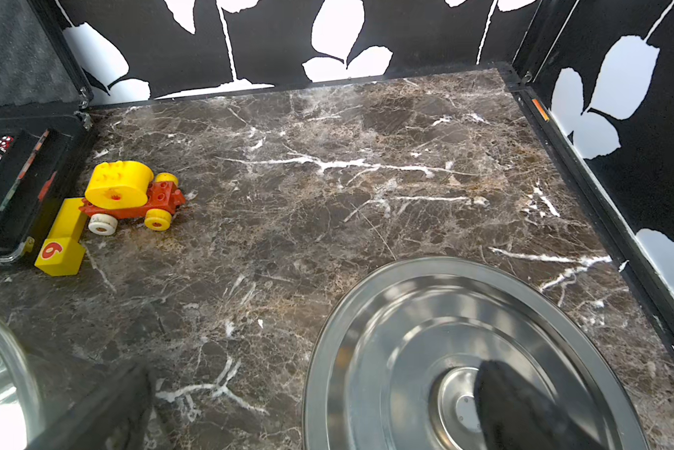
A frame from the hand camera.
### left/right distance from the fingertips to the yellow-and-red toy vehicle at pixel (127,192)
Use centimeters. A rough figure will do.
Close to 20 centimeters left.

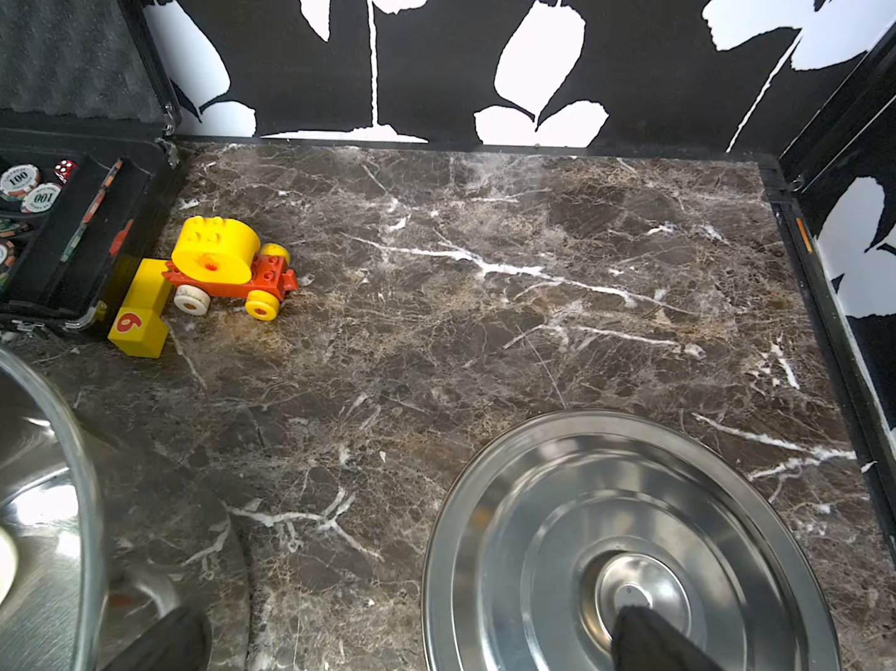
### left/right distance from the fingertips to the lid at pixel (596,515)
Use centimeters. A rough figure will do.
Close to 13 centimeters right.

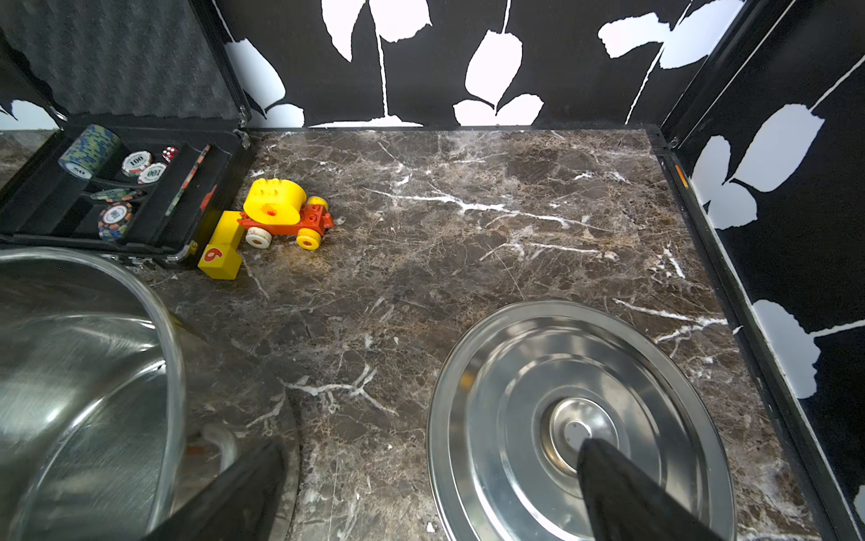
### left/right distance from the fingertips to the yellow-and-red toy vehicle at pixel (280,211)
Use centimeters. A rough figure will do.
Close to 17 centimeters left.

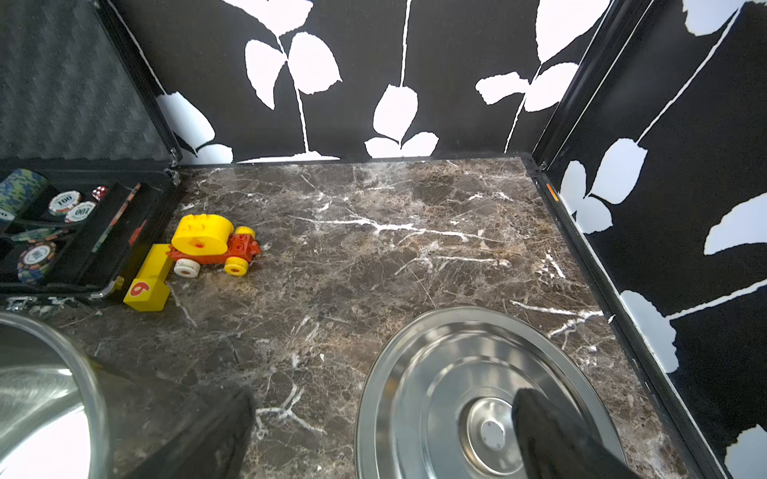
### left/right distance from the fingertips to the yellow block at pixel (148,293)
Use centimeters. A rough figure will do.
Close to 28 centimeters left.

